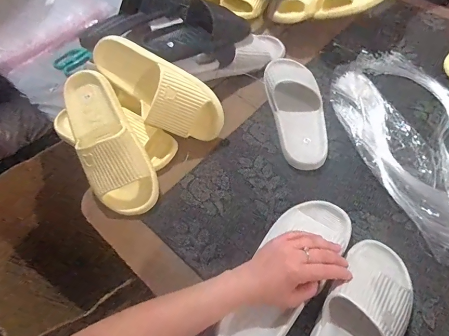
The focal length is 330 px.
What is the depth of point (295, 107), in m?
0.624
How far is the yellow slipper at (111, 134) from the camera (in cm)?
55.5
